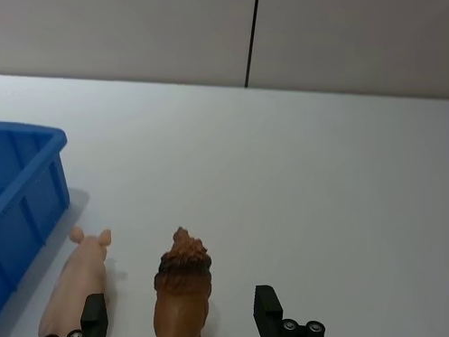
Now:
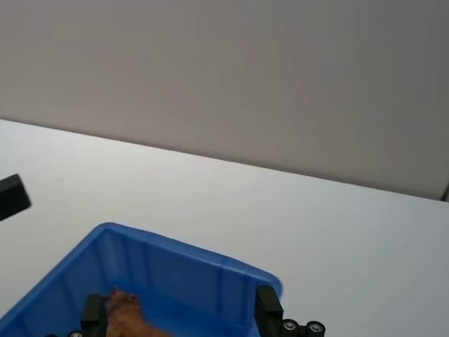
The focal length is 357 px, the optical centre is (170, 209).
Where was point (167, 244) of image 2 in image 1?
out of view
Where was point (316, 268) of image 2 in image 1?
[129, 144]
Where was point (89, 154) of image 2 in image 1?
out of view
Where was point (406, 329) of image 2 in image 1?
[196, 172]
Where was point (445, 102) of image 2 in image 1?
out of view
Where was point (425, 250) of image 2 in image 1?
[222, 119]
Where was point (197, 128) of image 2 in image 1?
[22, 46]
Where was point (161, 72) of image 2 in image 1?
out of view
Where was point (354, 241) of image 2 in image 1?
[166, 121]
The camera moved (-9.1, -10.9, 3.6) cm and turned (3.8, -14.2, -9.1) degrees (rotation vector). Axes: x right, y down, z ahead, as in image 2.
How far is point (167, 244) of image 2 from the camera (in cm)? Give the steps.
In image 1: out of view, so can't triangulate
Estimated depth ~ 32.0 cm
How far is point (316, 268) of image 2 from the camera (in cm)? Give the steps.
In image 1: (129, 144)
Lens distortion: small
Corrected for the turn = (129, 144) rotated by (-3.8, 14.2, 9.1) degrees = (226, 169)
Shift in y = 169 - 268 = -99 px
Pixels from centre = 169 - 209 = -40 px
Depth = (focal length * move down - pixels from centre * move ahead) / shift = (357 * (-10.9) - (-40) * 3.6) / (-99) = (-3891.3 - (-144)) / (-99) = -3747.3 / (-99) = 37.9 cm
